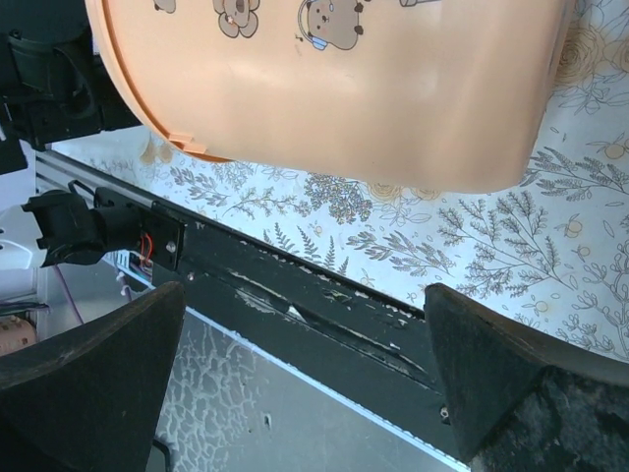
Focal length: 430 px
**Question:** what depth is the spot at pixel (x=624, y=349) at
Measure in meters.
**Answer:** 0.324 m or so.

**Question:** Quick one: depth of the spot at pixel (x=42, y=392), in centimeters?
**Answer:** Somewhere near 7.0 cm.

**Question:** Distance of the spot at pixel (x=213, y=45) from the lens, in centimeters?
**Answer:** Somewhere near 21.9 cm.

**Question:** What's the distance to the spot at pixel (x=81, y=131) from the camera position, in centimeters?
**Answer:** Depth: 32.4 cm.

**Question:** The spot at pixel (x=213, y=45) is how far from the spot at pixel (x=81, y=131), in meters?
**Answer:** About 0.168 m, straight-line.

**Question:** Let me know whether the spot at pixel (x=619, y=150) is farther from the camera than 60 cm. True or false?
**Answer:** False.

